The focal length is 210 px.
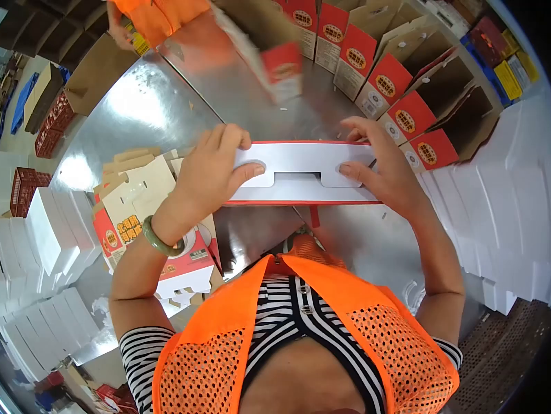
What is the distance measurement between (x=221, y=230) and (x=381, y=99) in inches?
22.59

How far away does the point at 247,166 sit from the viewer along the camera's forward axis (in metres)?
0.278

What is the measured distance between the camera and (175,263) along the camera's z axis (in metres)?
0.508

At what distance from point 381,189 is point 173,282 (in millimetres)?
552

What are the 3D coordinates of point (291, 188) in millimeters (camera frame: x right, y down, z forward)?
(22, -25, 295)

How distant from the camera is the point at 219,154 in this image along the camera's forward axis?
24.8cm

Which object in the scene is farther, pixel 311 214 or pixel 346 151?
pixel 311 214

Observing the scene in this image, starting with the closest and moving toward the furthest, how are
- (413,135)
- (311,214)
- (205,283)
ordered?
(413,135), (205,283), (311,214)

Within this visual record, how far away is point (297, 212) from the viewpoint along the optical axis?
58.8 cm

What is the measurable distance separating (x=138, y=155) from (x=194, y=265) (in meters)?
0.347

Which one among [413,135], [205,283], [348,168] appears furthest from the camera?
[205,283]

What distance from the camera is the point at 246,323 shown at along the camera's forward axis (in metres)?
0.205

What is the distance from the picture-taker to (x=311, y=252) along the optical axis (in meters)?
0.521

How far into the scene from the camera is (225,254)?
0.590 meters

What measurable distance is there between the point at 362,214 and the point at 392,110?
29.9 centimetres

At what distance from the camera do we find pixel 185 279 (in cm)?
51.1

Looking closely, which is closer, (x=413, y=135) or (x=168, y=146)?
(x=413, y=135)

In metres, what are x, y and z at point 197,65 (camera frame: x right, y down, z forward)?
(-0.260, -0.503, 0.586)

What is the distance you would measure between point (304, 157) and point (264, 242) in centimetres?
34.8

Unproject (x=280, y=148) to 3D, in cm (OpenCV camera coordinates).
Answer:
(0.8, -8.2, 29.1)

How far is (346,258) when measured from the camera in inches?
23.01

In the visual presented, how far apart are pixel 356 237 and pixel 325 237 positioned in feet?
0.313

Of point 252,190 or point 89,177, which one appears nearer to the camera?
point 252,190
